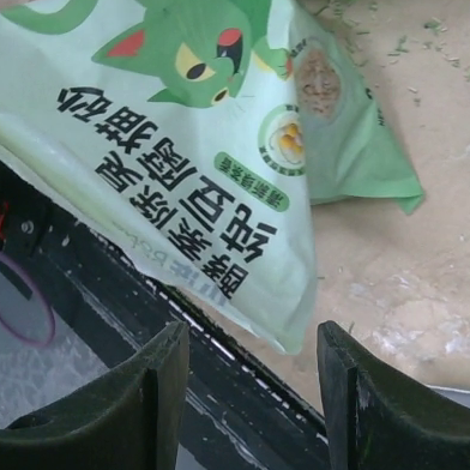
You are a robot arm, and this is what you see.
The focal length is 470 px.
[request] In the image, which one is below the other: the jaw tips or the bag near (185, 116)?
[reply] The jaw tips.
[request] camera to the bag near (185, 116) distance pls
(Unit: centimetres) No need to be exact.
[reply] 27 cm.
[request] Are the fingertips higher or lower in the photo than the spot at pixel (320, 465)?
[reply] Higher.
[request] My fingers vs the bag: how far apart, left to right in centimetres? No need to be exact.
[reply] Left 4 cm.
